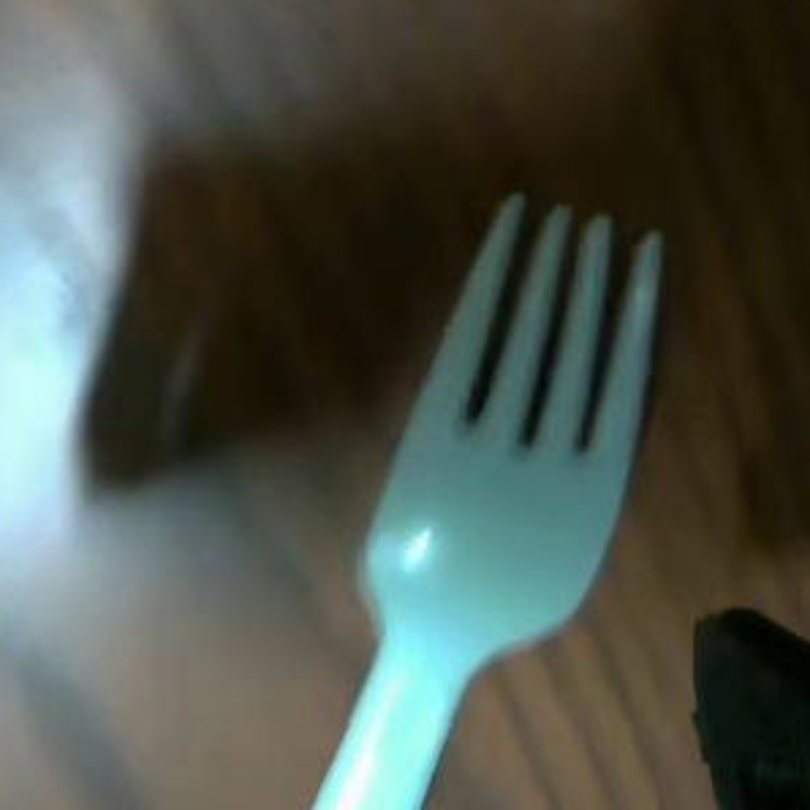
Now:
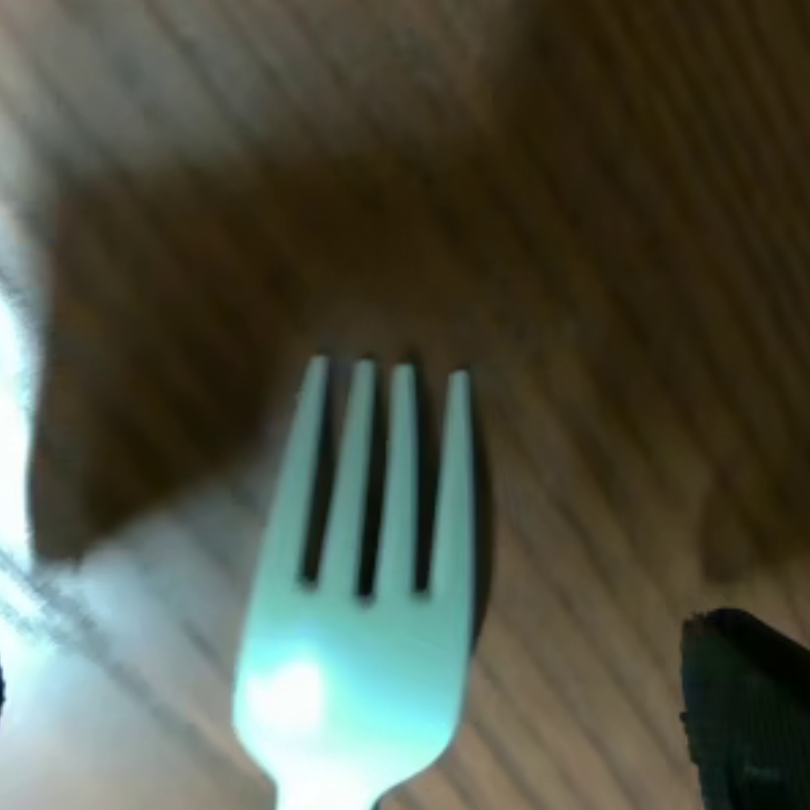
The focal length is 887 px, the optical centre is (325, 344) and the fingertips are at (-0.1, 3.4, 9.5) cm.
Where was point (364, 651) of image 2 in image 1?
[509, 505]
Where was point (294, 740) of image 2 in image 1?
[417, 587]
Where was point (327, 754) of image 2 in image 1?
[447, 603]
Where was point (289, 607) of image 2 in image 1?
[443, 452]
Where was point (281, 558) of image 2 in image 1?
[445, 401]
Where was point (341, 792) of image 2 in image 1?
[449, 646]
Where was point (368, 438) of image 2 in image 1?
[552, 285]
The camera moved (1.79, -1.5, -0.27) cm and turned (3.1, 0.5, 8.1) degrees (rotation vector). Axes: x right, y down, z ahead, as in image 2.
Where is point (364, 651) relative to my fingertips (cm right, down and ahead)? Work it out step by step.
Same point in image 1: (509, 505)
Lens distortion: small
With the camera's turn undone = (509, 505) rotated by (-3.1, -0.5, -8.1) degrees = (527, 527)
Parallax in x = 527 - 364 = 163 px
Pixels from centre = 527 - 325 = 202 px
Depth = (focal length * move right - pixels from centre * move ahead) / parallax = (887 * 1.79 - 202 * (-0.27)) / 163 = (1587.73 - (-54.54)) / 163 = 1642.27 / 163 = 10.1 cm
Right of the camera = (x - centre x) * depth / focal length = (364 - 325) * 10.1 / 887 = 0.4 cm
Down from the camera = (y - centre y) * depth / focal length = (651 - 344) * 10.1 / 887 = 3.5 cm
Offset = (right, down, depth) - fingertips = (0.4, 3.5, 10.1) - (-0.1, 3.4, 9.5) = (0.5, 0.1, 0.6) cm
Between the fingers? yes
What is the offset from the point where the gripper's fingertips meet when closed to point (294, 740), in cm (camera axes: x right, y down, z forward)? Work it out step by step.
Same point in image 1: (417, 587)
Lens distortion: small
With the camera's turn undone = (417, 587) rotated by (-3.1, -0.5, -8.1) degrees = (448, 624)
Parallax in x = 448 - 294 = 154 px
Pixels from centre = 448 - 325 = 123 px
Depth = (focal length * move right - pixels from centre * move ahead) / parallax = (887 * 1.79 - 123 * (-0.27)) / 154 = (1587.73 - (-33.21)) / 154 = 1620.94 / 154 = 10.5 cm
Right of the camera = (x - centre x) * depth / focal length = (294 - 325) * 10.5 / 887 = -0.4 cm
Down from the camera = (y - centre y) * depth / focal length = (740 - 344) * 10.5 / 887 = 4.7 cm
Offset = (right, down, depth) - fingertips = (-0.4, 4.7, 10.5) - (-0.1, 3.4, 9.5) = (-0.3, 1.3, 1.0) cm
Between the fingers? maybe
